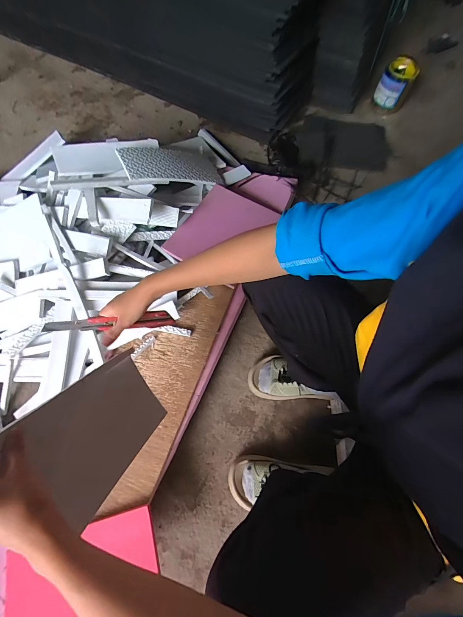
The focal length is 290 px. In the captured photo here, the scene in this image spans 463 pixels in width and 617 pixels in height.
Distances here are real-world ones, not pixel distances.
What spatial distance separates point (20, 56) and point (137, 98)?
0.63 meters

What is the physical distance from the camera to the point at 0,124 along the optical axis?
3.689 feet

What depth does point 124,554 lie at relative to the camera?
505 mm

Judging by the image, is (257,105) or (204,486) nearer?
(204,486)

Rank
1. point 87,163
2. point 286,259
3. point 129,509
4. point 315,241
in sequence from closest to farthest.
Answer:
point 315,241
point 286,259
point 129,509
point 87,163

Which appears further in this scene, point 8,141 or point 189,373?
point 8,141

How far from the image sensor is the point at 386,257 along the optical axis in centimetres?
24.6

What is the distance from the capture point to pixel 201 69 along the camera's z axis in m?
1.01

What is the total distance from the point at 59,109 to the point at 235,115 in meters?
0.70

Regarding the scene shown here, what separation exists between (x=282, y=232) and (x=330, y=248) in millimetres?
60

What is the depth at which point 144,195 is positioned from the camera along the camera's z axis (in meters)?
0.76

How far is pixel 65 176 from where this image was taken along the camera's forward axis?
0.75 m

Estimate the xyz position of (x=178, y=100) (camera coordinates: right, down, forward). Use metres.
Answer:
(-0.208, -0.814, 1.143)

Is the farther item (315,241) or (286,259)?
(286,259)

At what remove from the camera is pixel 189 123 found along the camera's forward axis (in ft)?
3.65

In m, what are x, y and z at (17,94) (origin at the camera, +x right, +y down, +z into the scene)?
(-0.862, -0.860, 1.176)

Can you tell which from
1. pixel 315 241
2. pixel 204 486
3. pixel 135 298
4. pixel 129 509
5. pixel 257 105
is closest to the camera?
pixel 315 241

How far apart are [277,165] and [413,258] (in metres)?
0.81

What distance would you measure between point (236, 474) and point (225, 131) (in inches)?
44.04

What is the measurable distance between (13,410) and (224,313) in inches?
21.61

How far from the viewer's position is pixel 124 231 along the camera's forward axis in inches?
29.15

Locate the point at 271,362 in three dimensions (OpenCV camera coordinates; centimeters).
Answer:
(9.8, 13.0, 71.0)

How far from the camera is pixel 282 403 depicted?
2.318 feet
